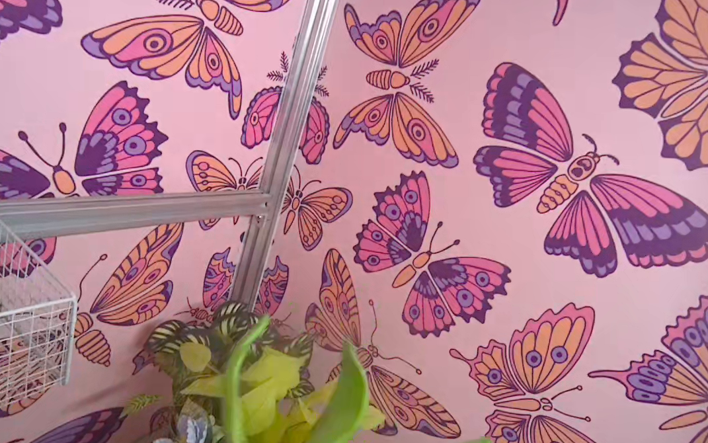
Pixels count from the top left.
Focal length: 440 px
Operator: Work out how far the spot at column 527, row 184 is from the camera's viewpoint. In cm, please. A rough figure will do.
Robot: 59 centimeters
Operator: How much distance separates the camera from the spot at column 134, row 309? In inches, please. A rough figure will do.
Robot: 25 inches
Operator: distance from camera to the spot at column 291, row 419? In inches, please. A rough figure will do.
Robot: 22 inches
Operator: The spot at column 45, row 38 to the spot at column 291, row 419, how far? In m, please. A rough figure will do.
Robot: 0.48 meters
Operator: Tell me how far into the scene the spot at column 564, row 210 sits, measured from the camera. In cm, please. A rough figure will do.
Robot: 57 centimeters
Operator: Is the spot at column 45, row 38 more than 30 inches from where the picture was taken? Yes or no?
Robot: no
